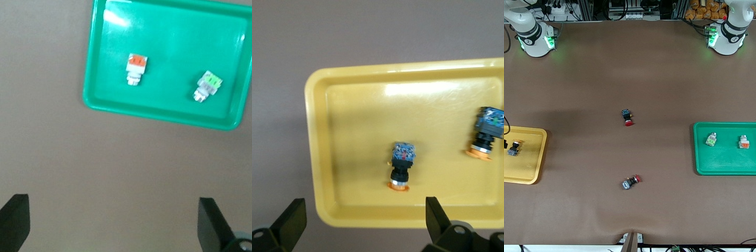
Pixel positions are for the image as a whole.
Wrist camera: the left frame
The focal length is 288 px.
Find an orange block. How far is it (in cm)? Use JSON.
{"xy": [136, 69], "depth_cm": 58.6}
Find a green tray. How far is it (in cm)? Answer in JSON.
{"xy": [174, 21], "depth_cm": 59.0}
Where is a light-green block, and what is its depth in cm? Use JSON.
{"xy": [210, 81], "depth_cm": 58.2}
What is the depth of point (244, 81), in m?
0.58
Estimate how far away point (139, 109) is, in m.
0.62
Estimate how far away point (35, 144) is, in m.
0.67
